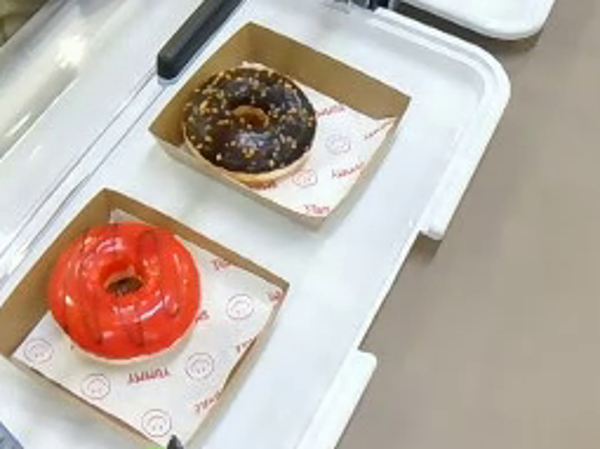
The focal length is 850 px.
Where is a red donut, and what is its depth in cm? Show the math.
Location: (125, 283)
Endpoints: (50, 292), (198, 292)
Size in pixels = 198 - 50 = 148 px
Real size ~ 9.1 cm
Depth = focal length * real size / size in pixels = 850 * 9.1 / 148 = 52.3 cm
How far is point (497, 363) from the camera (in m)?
0.540
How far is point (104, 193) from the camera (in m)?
0.533
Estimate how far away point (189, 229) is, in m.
0.532
